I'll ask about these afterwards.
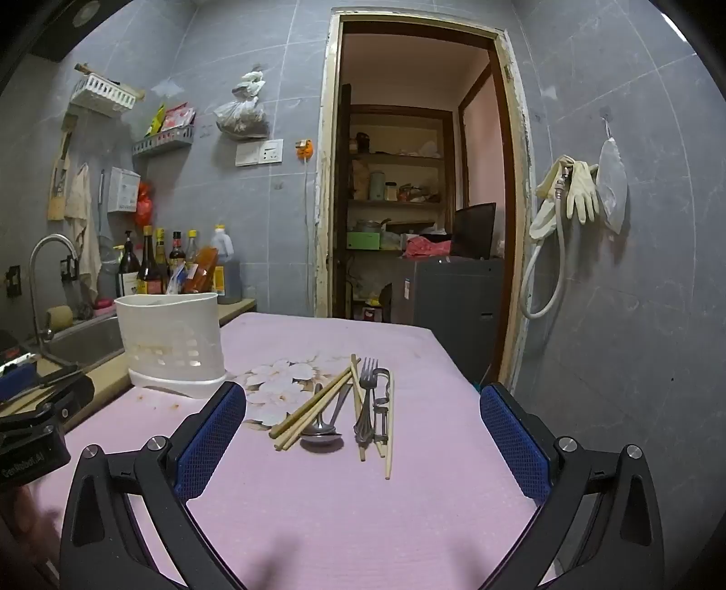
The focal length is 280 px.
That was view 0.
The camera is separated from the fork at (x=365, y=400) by 329 mm.
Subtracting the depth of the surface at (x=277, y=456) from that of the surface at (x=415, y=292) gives 1030 mm.
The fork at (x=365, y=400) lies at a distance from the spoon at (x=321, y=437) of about 95 mm.
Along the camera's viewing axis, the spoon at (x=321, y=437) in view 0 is 246 mm out.
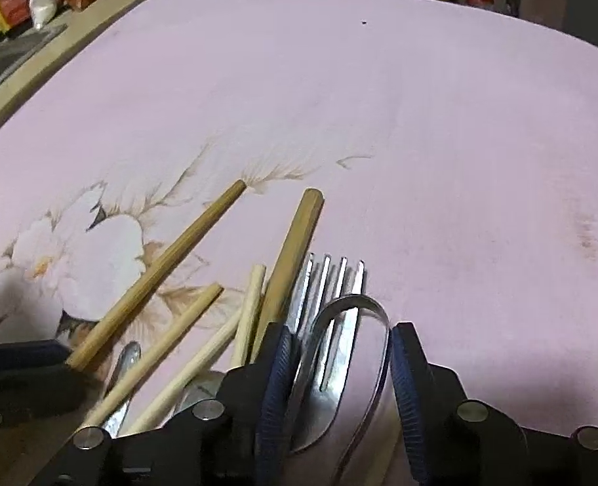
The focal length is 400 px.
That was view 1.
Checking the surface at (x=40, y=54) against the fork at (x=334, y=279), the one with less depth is the fork at (x=334, y=279).
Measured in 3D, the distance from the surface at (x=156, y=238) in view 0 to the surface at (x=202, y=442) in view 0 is 1055 mm.
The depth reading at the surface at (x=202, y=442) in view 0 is 69 mm.
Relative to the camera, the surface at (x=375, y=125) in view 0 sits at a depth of 2007 mm.
